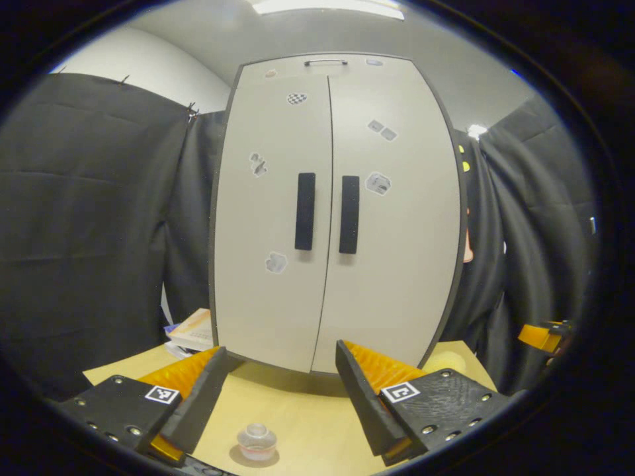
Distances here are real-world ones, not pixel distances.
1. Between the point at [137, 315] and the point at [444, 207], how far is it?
1.269 m
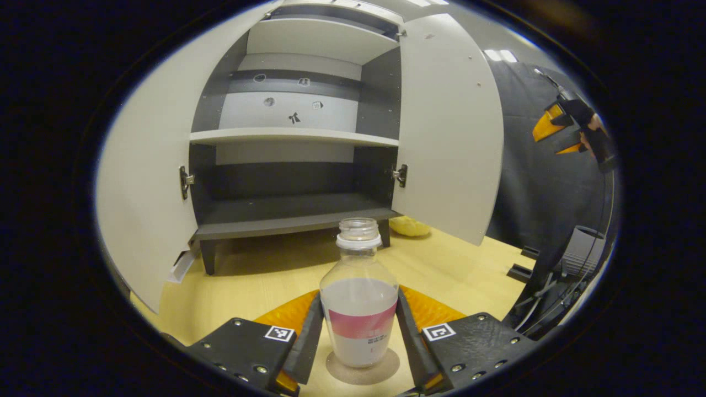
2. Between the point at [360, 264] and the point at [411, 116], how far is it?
0.417 m
